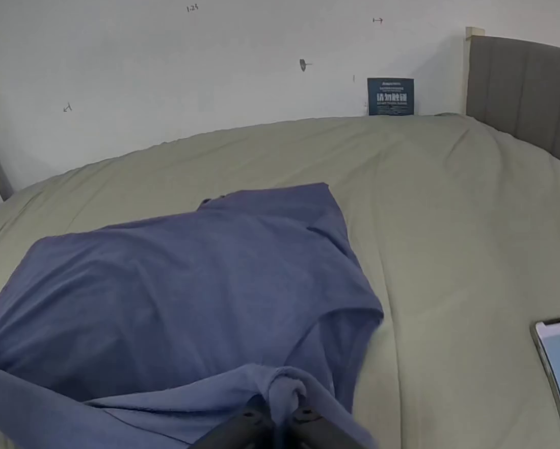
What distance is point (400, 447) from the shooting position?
16.2 cm

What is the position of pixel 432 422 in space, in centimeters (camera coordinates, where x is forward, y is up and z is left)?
(17.3, -15.3, -12.5)

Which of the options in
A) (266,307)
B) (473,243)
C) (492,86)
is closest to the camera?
(266,307)

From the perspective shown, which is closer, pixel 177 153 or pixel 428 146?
pixel 428 146

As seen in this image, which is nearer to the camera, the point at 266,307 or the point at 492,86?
the point at 266,307

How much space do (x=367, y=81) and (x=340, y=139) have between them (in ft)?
1.443

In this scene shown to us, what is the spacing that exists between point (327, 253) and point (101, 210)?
52.8 centimetres

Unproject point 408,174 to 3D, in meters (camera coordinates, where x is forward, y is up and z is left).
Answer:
(0.487, 0.096, -0.229)

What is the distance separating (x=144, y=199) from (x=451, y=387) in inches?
23.93

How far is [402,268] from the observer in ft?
1.026

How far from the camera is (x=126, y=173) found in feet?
2.486

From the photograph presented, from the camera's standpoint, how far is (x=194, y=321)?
283 millimetres

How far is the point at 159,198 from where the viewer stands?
0.559 meters

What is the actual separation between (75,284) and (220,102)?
857 millimetres

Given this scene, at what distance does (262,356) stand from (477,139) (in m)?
0.704

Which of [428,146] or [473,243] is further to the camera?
[428,146]

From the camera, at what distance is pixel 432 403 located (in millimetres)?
186

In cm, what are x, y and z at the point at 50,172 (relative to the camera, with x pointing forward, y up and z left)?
(114.6, 31.3, 112.9)

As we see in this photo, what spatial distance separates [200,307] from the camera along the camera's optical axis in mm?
296

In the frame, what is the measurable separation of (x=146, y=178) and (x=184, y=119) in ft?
1.525

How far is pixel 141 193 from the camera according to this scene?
60.3cm

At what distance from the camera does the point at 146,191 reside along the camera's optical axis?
2.000ft

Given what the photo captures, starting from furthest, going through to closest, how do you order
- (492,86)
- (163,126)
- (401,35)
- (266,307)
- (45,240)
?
1. (163,126)
2. (401,35)
3. (492,86)
4. (45,240)
5. (266,307)
